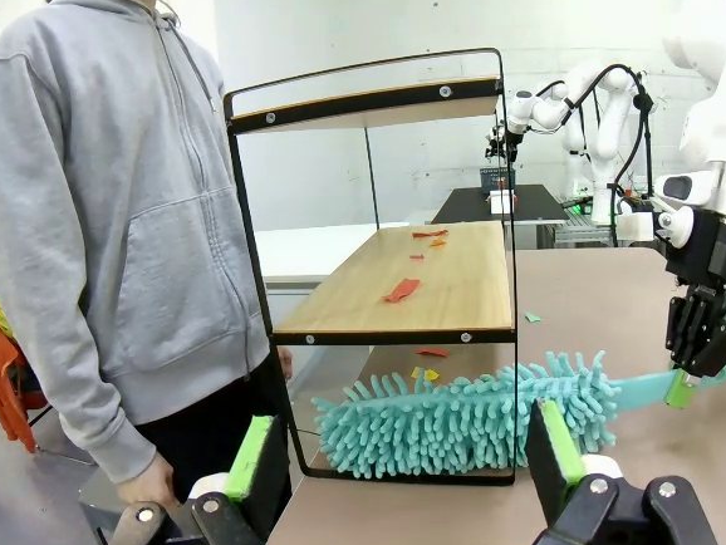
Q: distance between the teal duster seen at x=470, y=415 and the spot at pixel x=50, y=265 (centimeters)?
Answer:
about 41.4 centimeters
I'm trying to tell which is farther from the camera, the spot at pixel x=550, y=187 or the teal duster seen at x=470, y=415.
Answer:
the spot at pixel x=550, y=187
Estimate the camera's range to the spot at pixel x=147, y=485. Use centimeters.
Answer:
about 43.5 centimeters
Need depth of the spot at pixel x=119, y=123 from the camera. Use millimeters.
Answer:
about 433 millimeters
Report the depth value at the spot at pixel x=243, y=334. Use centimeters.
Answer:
about 61.3 centimeters
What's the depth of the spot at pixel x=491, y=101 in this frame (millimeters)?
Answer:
about 291 millimeters
